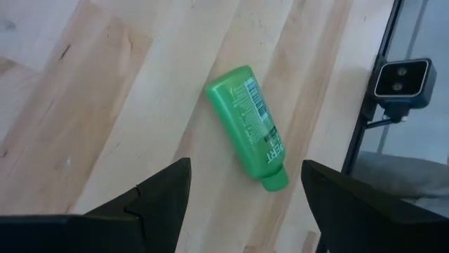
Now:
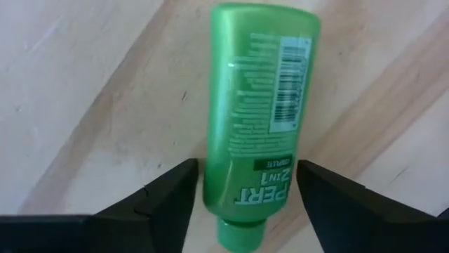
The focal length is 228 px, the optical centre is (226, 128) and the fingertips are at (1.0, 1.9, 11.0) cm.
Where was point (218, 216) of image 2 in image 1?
[260, 177]
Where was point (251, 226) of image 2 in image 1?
[278, 171]
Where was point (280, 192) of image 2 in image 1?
[280, 145]
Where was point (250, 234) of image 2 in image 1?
[280, 176]
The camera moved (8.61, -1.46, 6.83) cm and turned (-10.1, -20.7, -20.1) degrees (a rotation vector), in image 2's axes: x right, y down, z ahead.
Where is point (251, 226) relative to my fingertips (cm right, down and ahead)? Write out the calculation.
In image 1: (278, 171)
Lens distortion: small
With the camera's turn undone = (278, 171) rotated by (10.1, 20.7, 20.1) degrees = (358, 167)
Disparity in x = 358 - 251 = 107 px
Pixels from centre = 358 - 226 = 132 px
Depth = (focal length * move right - pixels from centre * move ahead) / disparity = (228 * 8.61 - 132 * 6.83) / 107 = (1963.08 - 901.56) / 107 = 1061.52 / 107 = 9.9 cm
Right of the camera = (x - centre x) * depth / focal length = (251 - 226) * 9.9 / 228 = 1.1 cm
Down from the camera = (y - centre y) * depth / focal length = (226 - 128) * 9.9 / 228 = 4.3 cm
Offset = (right, down, depth) - fingertips = (1.1, 4.3, 9.9) - (1.0, 1.9, 11.0) = (0.1, 2.4, -1.1) cm
Between the fingers? no
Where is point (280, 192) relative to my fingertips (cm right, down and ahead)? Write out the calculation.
In image 1: (280, 145)
Lens distortion: small
With the camera's turn undone = (280, 145) rotated by (10.1, 20.7, 20.1) degrees = (374, 141)
Disparity in x = 374 - 280 = 94 px
Pixels from centre = 374 - 226 = 148 px
Depth = (focal length * move right - pixels from centre * move ahead) / disparity = (228 * 8.61 - 148 * 6.83) / 94 = (1963.08 - 1010.84) / 94 = 952.24 / 94 = 10.1 cm
Right of the camera = (x - centre x) * depth / focal length = (280 - 226) * 10.1 / 228 = 2.4 cm
Down from the camera = (y - centre y) * depth / focal length = (192 - 128) * 10.1 / 228 = 2.8 cm
Offset = (right, down, depth) - fingertips = (2.4, 2.8, 10.1) - (1.0, 1.9, 11.0) = (1.4, 0.9, -0.9) cm
Between the fingers? yes
